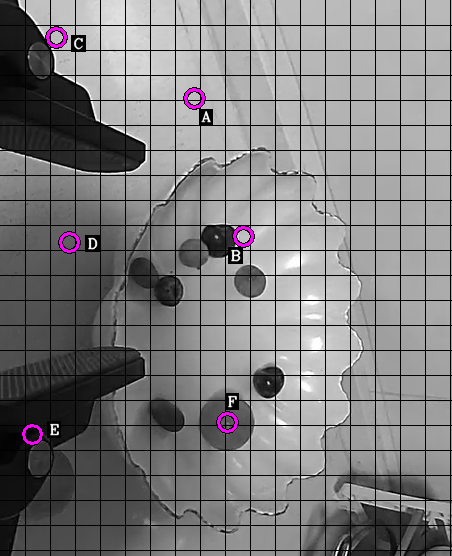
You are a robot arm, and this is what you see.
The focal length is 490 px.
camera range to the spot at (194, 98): 40.2 cm
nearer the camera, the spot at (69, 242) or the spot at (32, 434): The spot at (32, 434)
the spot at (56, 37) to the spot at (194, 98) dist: 13.8 cm
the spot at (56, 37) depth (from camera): 30.2 cm
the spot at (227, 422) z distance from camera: 37.7 cm
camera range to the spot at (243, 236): 42.7 cm
